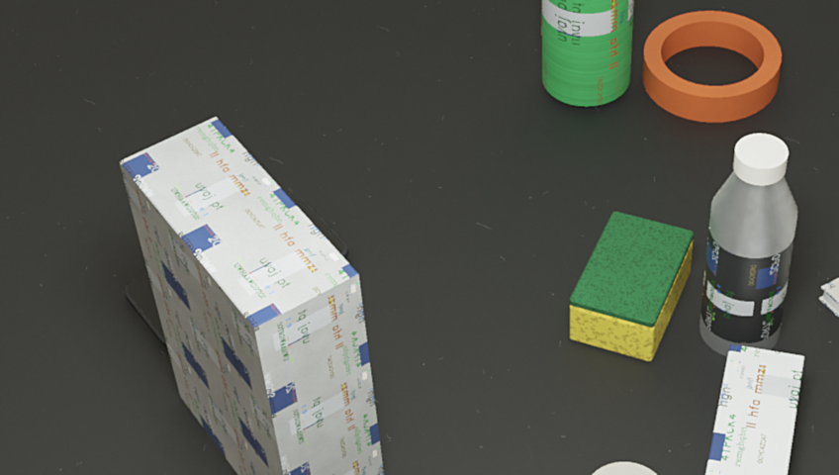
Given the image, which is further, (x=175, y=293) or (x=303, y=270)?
(x=175, y=293)

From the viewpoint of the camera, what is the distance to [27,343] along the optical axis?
107.6 cm

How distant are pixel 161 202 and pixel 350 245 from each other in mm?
274

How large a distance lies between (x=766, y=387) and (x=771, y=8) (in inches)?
16.46

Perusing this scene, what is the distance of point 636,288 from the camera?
1025 millimetres

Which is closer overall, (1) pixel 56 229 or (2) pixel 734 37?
(1) pixel 56 229

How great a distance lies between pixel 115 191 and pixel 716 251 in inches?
17.58

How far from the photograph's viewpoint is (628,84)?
3.983ft

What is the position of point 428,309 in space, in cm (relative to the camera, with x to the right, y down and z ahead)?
(0.6, 4.8, 107.6)

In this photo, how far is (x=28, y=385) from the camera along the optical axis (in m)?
1.050

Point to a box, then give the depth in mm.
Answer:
(254, 310), 805 mm

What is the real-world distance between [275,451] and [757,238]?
30.9 cm

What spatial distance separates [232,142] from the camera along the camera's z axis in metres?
0.894

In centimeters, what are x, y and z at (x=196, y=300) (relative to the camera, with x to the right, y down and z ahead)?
(-12.1, 3.4, 87.8)

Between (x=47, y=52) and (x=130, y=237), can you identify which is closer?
(x=130, y=237)

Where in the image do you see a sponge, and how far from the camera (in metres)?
(630, 285), 1.027 metres

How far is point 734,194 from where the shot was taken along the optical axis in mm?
950

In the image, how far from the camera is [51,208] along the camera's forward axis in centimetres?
116.5

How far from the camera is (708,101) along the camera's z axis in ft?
3.852
